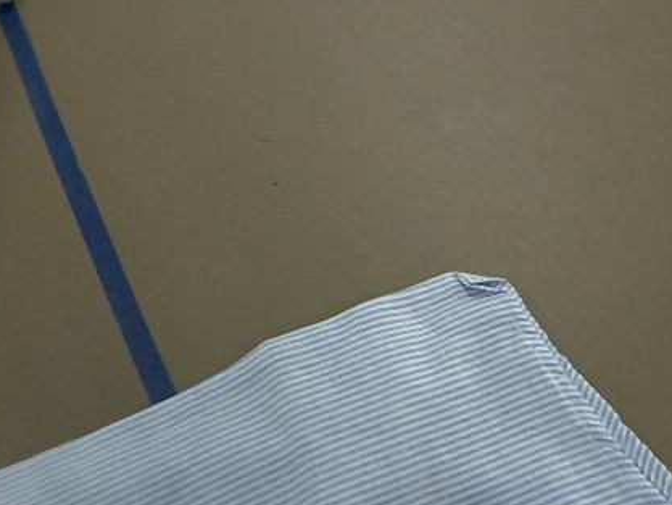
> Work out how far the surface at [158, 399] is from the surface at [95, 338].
3.8 cm
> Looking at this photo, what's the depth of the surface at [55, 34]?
36.5 cm
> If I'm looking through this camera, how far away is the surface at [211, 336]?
28.0 cm
